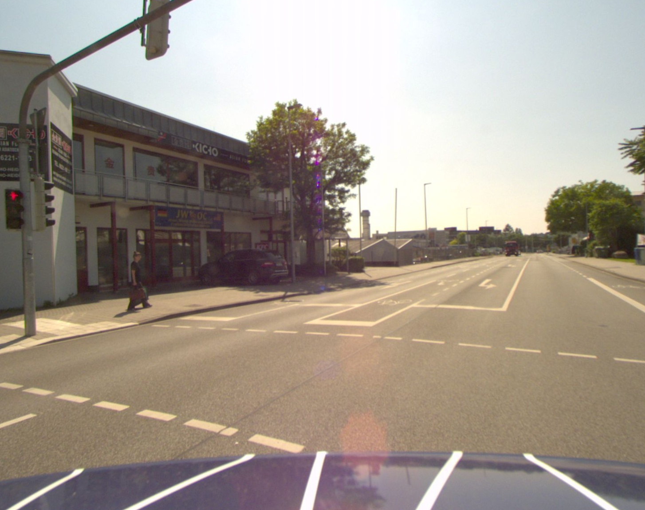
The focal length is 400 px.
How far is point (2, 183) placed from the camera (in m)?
12.0

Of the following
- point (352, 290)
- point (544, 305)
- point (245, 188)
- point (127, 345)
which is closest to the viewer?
point (127, 345)

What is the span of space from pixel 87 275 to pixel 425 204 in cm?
3736

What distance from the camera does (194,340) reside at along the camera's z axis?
8307 millimetres

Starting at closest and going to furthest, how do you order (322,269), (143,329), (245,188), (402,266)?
(143,329) < (245,188) < (322,269) < (402,266)

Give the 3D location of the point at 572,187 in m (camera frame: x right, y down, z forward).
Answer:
(38.01, -10.30, 61.48)

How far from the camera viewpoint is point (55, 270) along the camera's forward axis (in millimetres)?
12724

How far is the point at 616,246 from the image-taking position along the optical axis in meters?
48.9

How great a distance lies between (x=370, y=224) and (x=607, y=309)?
53277 mm

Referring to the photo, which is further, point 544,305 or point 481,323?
point 544,305

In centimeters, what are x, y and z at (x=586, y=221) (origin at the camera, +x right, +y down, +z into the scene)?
(3977, -501, 6087)

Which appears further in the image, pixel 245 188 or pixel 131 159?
pixel 245 188

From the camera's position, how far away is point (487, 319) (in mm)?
8977

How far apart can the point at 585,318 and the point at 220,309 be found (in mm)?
9667

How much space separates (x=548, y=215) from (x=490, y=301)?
63.7 metres

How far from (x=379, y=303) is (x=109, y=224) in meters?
13.2

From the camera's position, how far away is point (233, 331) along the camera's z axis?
903 cm

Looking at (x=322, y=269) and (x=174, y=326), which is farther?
(x=322, y=269)

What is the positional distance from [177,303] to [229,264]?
19.9 ft

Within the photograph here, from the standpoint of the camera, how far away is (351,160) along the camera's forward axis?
81.7 feet

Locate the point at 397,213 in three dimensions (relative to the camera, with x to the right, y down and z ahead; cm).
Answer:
(697, -382, 3749)

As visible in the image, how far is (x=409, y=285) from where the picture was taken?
18266 millimetres

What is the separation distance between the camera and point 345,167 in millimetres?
27501
